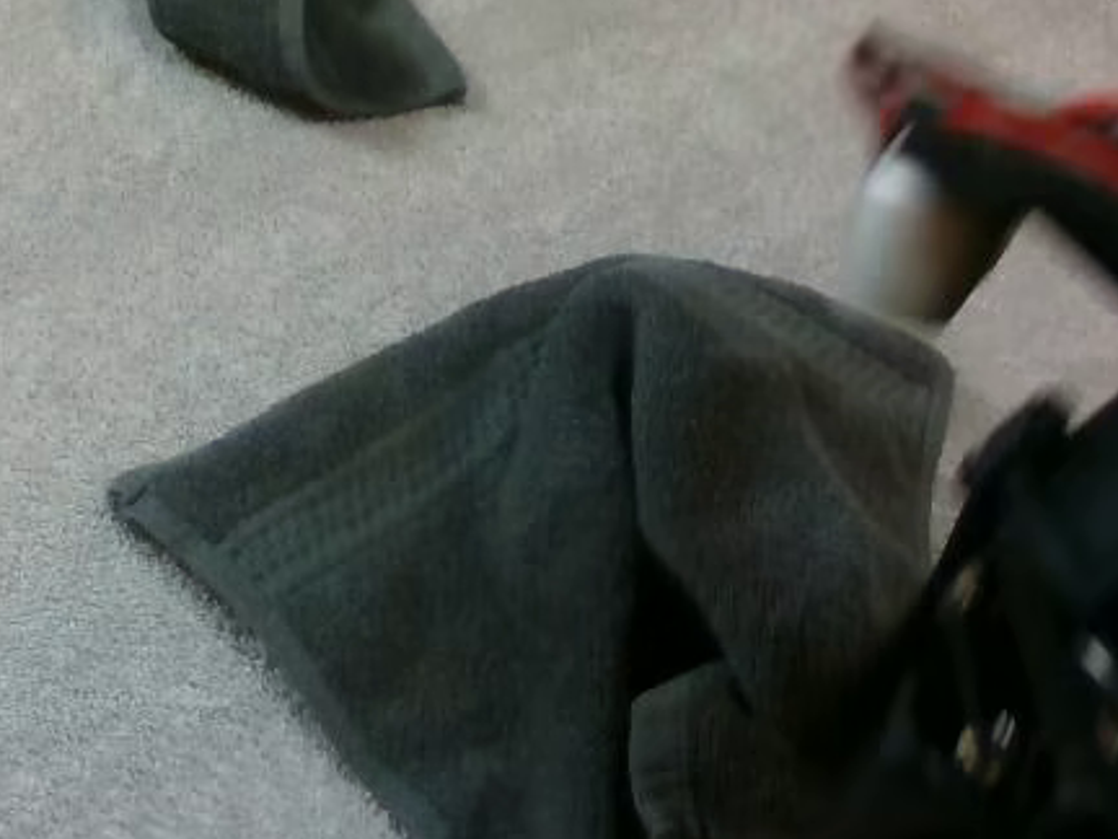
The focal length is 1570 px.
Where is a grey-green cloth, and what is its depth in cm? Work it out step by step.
Pixel: (345, 50)
Edges: (187, 51), (449, 51)
Size in the image = 449 - 187 = 262 px
Real size ≈ 9.1 cm
Distance from the camera = focal length · real size / size in the image = 1570 · 9.1 / 262 = 54.5 cm
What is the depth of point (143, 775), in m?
0.40
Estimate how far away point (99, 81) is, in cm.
53.5
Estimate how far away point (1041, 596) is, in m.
0.25
